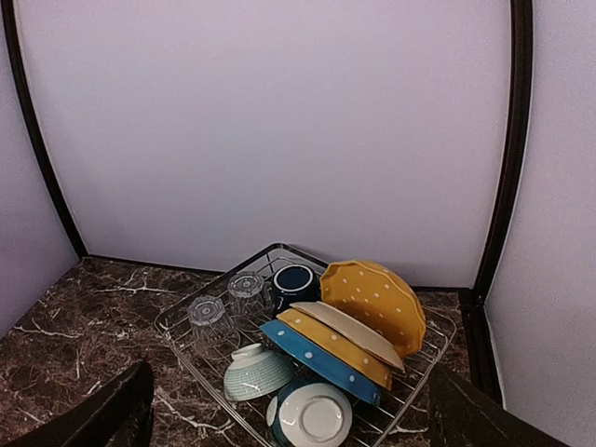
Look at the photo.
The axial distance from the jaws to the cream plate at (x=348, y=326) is 217 mm.
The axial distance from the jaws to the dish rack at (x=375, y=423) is 175 mm.
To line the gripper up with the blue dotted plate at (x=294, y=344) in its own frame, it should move 5 mm right and 184 mm down.
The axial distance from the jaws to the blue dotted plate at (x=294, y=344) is 191 mm.
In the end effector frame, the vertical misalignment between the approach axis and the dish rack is 357 mm down.
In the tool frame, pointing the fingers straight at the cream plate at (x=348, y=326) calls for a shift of 71 mm right and 182 mm down.
